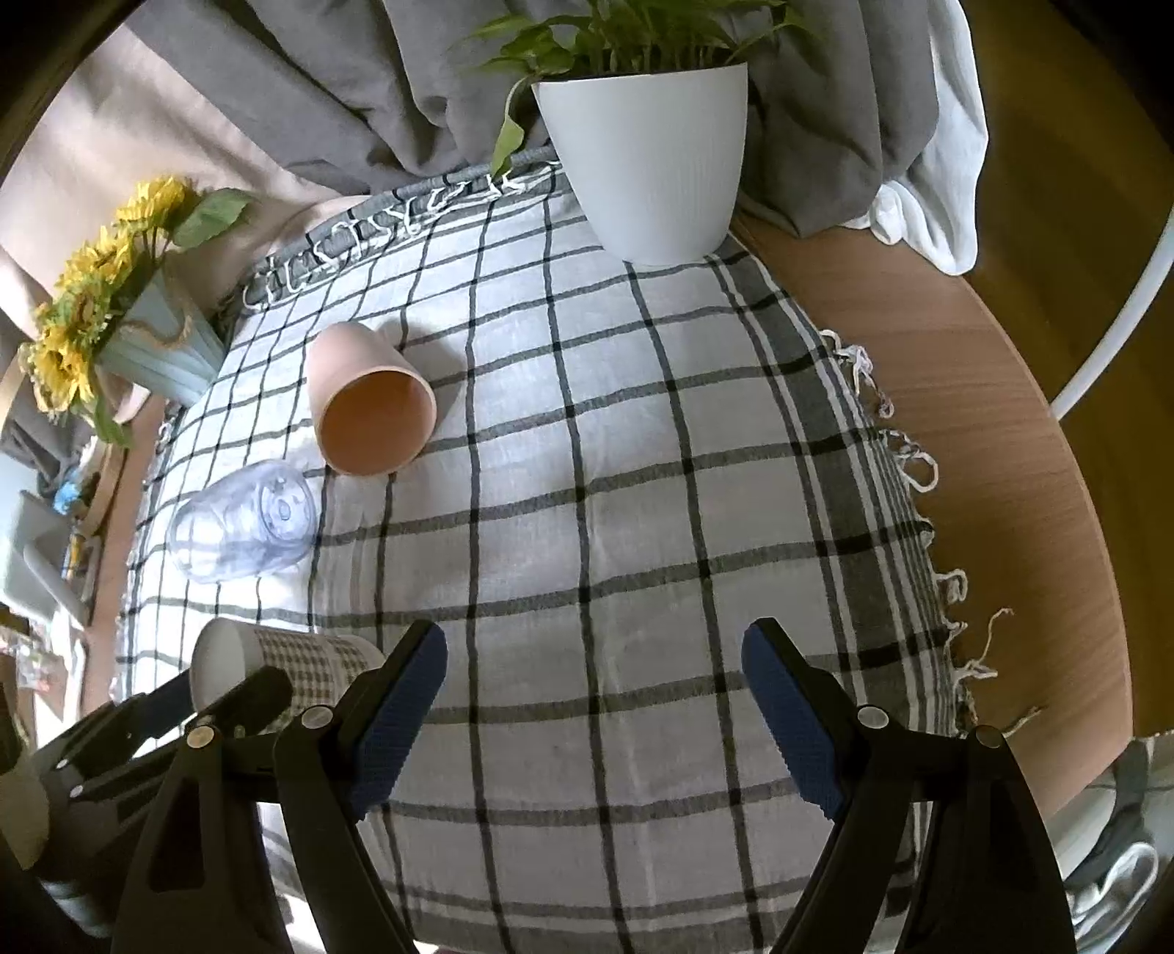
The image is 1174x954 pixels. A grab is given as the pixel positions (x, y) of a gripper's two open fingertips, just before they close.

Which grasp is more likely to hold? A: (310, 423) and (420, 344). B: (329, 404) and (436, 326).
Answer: A

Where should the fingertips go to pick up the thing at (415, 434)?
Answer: [[308, 418], [410, 340]]

